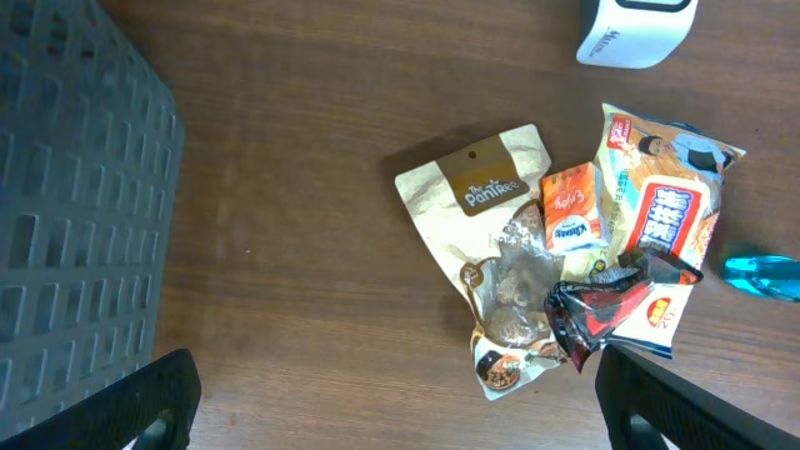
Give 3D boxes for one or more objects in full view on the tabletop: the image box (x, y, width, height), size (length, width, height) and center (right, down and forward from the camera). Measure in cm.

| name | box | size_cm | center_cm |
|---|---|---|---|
| peanut snack bag | [395, 125, 170, 275] | [21.6, 14.9, 4.1] | [10.4, 2.8, 38.1] |

